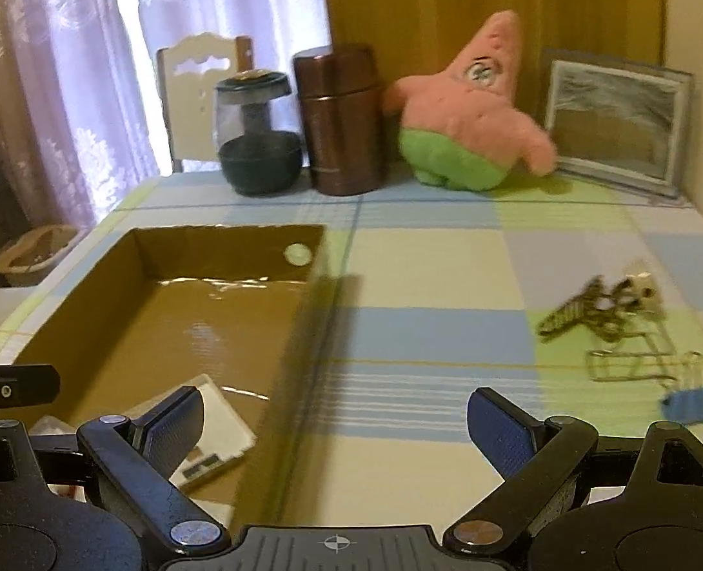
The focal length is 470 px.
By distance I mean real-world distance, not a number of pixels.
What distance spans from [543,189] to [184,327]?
0.465 metres

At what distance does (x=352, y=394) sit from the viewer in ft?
1.146

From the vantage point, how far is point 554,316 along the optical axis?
0.371m

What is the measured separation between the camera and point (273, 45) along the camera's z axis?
4.662 ft

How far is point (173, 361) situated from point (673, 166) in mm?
623

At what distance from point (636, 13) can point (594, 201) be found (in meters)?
0.300

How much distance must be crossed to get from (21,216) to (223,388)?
84.88 inches

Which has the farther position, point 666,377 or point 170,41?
point 170,41

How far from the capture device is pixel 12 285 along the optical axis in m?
1.616

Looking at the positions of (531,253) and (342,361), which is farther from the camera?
(531,253)

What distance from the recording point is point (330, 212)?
0.599 metres

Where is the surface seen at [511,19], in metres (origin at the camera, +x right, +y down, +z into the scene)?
(0.204, -0.333, 0.519)

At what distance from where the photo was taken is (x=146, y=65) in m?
1.432

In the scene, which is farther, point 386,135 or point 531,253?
point 386,135

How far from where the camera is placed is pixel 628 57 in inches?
22.16

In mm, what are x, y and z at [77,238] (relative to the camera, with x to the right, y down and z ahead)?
(-1110, -189, 1729)

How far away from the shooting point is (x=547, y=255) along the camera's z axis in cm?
46.9
